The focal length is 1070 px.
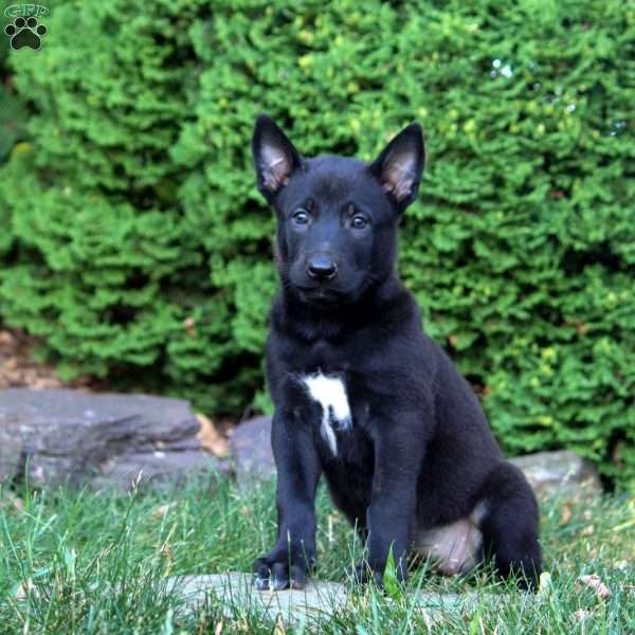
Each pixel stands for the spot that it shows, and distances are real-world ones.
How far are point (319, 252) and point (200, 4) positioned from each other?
340cm

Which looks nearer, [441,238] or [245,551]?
[245,551]

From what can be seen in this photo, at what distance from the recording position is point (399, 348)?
3576mm

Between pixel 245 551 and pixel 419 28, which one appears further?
pixel 419 28

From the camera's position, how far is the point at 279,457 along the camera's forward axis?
3549 mm

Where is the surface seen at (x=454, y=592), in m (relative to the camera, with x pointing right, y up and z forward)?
(0.45, -0.91, 3.54)

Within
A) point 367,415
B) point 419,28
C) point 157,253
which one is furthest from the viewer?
point 157,253

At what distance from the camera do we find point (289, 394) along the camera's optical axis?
3.60m

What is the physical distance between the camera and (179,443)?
5.79m

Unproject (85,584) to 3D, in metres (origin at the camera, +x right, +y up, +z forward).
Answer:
(-0.60, -0.69, 2.77)

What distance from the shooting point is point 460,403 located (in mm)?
3926

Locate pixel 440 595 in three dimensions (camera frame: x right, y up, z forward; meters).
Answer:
(0.36, -0.80, 3.10)

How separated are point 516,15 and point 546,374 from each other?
1864 millimetres

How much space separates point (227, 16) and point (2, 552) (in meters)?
4.02

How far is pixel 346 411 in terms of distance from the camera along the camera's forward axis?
357 centimetres

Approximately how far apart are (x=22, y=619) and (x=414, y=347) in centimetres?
156

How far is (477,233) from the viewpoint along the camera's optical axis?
18.5 feet

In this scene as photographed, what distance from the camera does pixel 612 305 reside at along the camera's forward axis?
18.3 feet

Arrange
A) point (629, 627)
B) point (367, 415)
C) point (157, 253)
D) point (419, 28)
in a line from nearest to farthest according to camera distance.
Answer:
1. point (629, 627)
2. point (367, 415)
3. point (419, 28)
4. point (157, 253)

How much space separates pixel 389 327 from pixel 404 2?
2880 millimetres

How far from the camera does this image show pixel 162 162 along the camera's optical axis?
682cm

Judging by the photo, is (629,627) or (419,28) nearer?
(629,627)

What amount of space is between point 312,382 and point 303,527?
479mm
